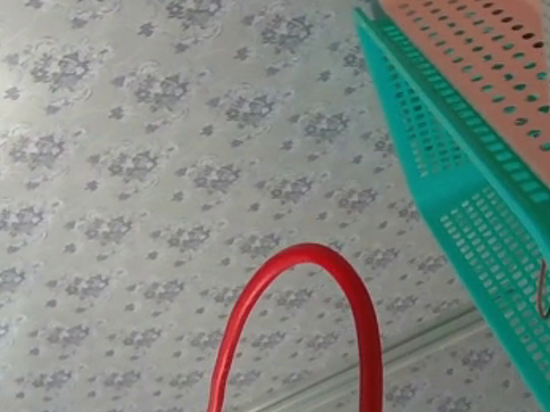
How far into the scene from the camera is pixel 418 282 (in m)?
0.877

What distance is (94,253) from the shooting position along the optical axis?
2.343ft

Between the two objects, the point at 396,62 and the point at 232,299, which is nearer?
the point at 396,62

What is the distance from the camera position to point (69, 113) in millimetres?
608

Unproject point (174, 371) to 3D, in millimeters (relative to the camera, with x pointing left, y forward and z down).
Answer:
(139, 872, 231)

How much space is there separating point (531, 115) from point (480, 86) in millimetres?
49

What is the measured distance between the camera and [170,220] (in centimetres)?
70.9

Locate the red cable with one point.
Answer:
(371,408)

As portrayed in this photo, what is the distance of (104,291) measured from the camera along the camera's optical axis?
752mm

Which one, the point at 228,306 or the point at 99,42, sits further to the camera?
the point at 228,306

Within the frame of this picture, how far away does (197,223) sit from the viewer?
0.721 m

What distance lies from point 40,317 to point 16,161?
0.710 ft

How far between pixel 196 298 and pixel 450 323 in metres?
0.401

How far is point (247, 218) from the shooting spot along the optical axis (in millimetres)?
732

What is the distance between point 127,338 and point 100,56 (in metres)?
0.378

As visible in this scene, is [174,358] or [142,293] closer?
[142,293]

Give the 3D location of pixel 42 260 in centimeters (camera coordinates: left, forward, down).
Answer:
(24.9, 70.5, 6.0)

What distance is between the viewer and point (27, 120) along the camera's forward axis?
23.74 inches
